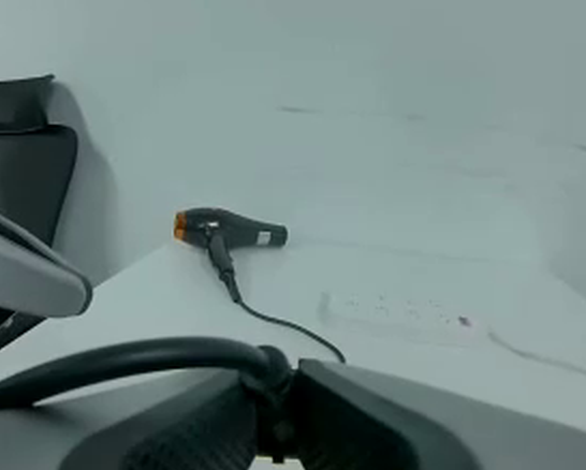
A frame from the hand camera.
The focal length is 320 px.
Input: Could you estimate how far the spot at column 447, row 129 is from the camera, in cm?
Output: 65.9 centimetres.
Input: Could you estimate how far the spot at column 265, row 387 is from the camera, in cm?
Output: 10.2 centimetres.
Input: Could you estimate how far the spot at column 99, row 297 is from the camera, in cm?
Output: 44.9 centimetres.
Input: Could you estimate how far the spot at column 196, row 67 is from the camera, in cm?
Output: 70.3 centimetres.
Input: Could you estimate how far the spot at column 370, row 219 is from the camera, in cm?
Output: 74.4 centimetres.
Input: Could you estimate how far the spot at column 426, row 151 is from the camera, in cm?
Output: 67.9 centimetres.
